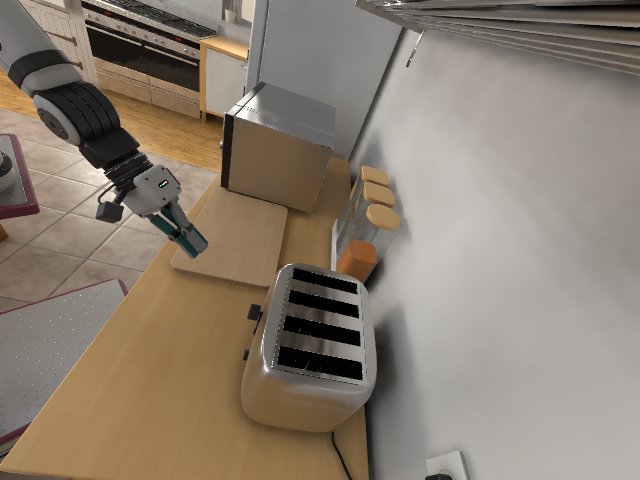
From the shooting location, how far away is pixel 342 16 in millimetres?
1242

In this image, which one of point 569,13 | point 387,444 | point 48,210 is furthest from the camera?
point 48,210

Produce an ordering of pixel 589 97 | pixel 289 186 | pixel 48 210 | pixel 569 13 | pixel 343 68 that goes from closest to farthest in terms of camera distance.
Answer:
1. pixel 569 13
2. pixel 589 97
3. pixel 289 186
4. pixel 343 68
5. pixel 48 210

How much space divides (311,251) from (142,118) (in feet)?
10.546

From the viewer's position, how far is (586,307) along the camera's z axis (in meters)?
0.275

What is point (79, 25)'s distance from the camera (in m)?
2.870

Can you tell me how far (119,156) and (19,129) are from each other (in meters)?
3.118

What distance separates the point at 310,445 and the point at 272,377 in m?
0.250

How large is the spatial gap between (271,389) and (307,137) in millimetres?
791

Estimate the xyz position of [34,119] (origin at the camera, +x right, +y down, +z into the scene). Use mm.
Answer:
(-2653, -1120, 2424)

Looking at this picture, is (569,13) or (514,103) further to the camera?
(514,103)

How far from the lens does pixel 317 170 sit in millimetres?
984

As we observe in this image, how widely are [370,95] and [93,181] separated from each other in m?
2.227

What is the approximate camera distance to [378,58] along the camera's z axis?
1342 millimetres

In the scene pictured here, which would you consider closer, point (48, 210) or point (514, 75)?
point (514, 75)

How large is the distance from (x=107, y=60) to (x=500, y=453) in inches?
174.93

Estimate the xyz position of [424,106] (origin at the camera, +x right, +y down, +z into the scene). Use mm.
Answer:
(326, -417, 814)

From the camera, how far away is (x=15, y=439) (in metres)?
0.884

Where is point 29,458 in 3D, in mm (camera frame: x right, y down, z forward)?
(-473, 356, 425)

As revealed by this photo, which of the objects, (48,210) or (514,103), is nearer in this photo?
(514,103)

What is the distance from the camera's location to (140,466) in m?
0.455

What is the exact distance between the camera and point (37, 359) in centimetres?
102.7

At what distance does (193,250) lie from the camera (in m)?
0.482
